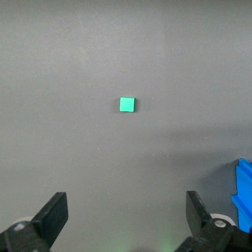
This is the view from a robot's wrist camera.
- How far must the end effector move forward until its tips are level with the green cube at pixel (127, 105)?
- 0.374 meters
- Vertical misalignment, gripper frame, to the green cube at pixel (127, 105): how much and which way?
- Up: 0.089 meters
